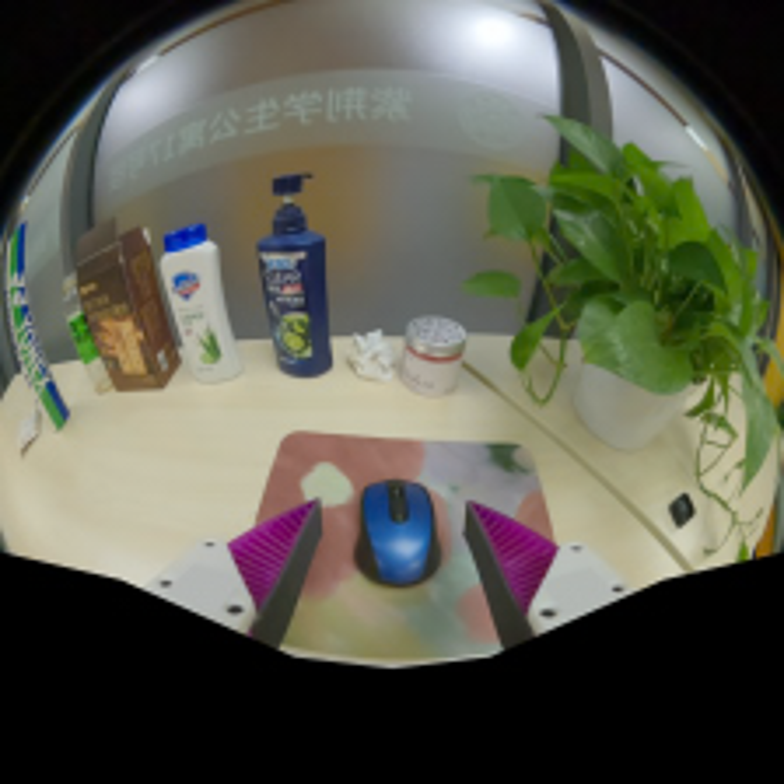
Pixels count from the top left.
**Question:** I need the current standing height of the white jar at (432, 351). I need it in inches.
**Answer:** ~2.7 inches

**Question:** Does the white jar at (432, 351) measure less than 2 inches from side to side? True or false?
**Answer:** False

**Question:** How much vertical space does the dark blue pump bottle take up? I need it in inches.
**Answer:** ~8.9 inches

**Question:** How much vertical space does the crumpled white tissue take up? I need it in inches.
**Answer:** ~1.3 inches

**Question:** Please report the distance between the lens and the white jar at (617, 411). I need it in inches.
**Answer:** ~10.8 inches

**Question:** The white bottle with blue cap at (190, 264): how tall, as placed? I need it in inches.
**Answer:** ~7.7 inches

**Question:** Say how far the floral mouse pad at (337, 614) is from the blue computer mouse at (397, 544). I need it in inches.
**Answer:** ~2.8 inches

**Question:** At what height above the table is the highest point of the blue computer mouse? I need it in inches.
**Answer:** ~1.5 inches

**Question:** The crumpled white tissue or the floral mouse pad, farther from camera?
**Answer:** The crumpled white tissue

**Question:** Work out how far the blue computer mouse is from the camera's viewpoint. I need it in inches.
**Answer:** ~7.4 inches

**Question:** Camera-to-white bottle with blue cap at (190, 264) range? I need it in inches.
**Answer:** ~10.0 inches

